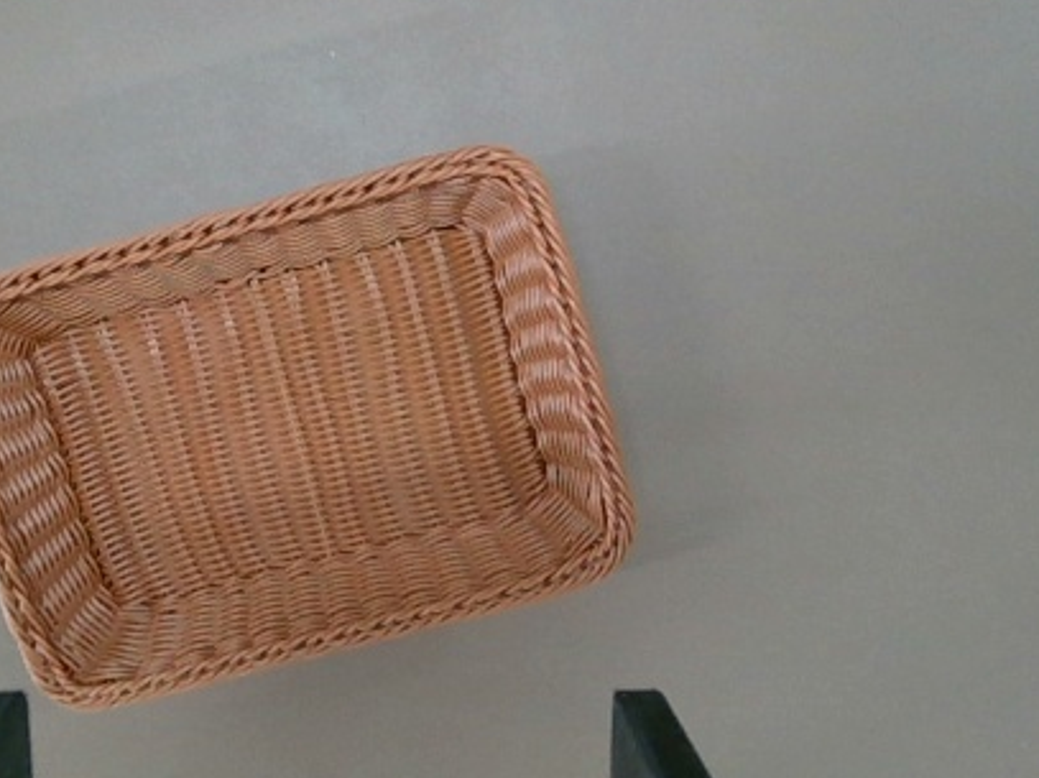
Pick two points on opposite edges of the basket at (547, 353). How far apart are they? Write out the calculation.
Actual span ≈ 24.0 cm
Edge pixels: (222, 216), (340, 647)
Span in pixels = √((340 − 222)² + (647 − 216)²) = 447 px
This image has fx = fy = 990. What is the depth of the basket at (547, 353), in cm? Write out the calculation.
Distance from the camera = focal length × actual span ÷ span in pixels = 990 × 24.0 ÷ 447 = 53.2 cm
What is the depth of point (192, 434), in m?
0.582
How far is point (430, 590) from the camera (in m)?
0.548
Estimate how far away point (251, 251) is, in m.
0.539
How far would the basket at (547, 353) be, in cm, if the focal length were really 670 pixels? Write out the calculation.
Distance from the camera = focal length × actual span ÷ span in pixels = 670 × 24.0 ÷ 447 = 36.0 cm
